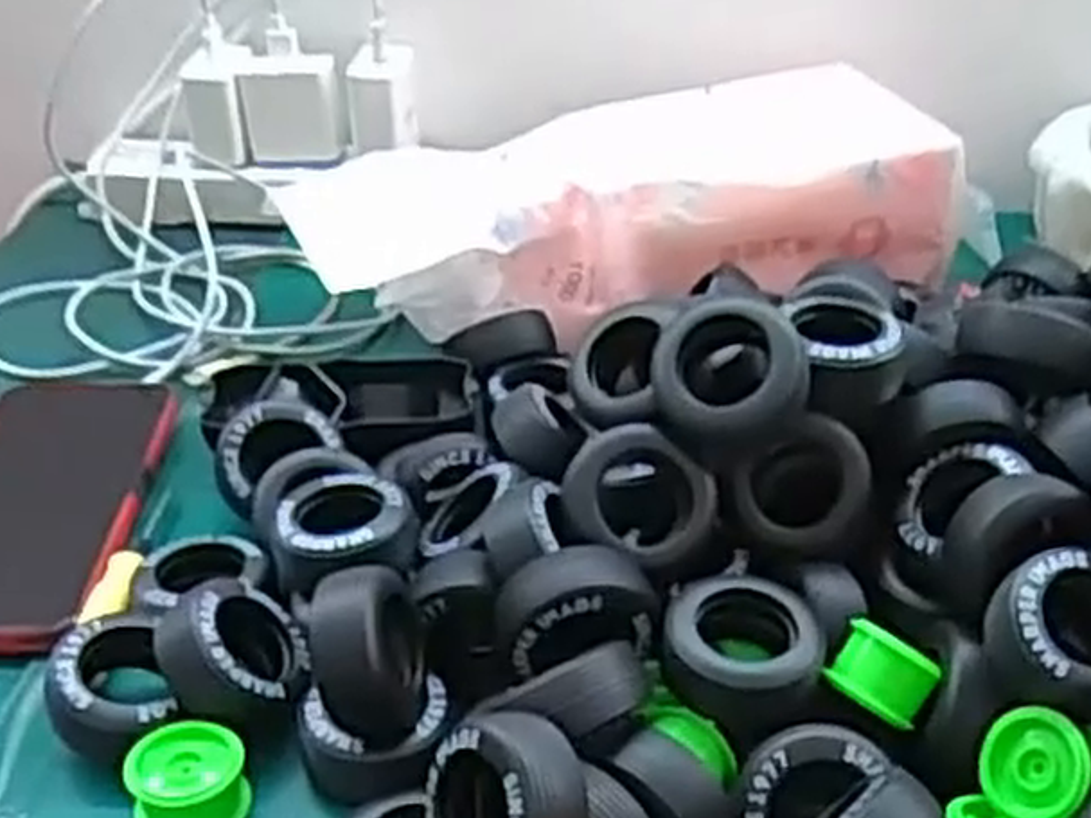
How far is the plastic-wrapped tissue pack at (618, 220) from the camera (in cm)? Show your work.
Endpoints: (312, 270), (963, 153)
True size ≈ 33.1 cm
Size in the image = √((963 − 312)² + (270 − 153)²) = 661 px
Focal length ≈ 1420 px
Depth = focal length × true size / size in the image = 1420 × 33.1 / 661 = 71.1 cm
